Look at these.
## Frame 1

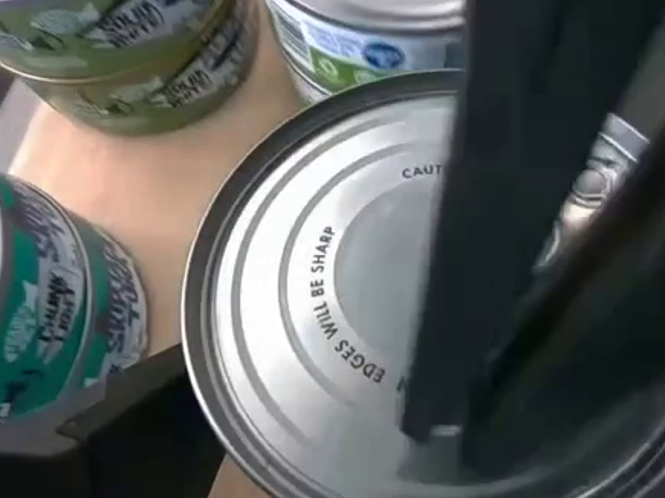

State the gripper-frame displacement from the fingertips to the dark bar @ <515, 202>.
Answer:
Shift 0.001 meters right, 0.044 meters up and 0.052 meters back.
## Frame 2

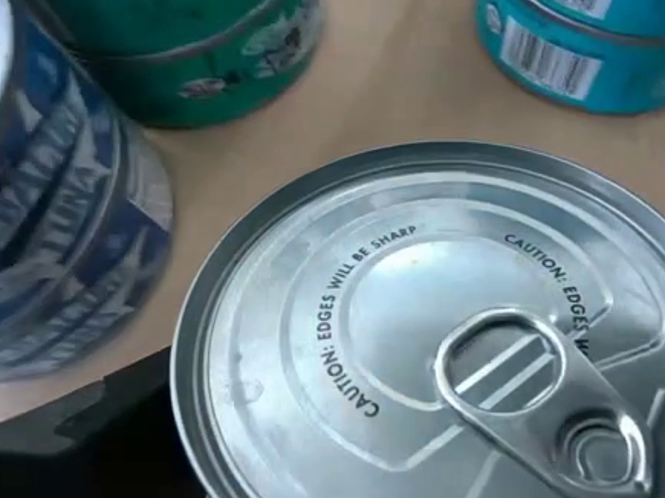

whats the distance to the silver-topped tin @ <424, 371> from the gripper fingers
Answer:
Something like 0.032 meters.
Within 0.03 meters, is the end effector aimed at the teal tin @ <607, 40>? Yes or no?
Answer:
No.
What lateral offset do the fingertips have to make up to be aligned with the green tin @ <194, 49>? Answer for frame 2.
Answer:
My estimate is 0.066 meters left.
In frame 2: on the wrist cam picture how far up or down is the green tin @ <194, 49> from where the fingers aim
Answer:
0.062 meters up relative to the gripper axis.
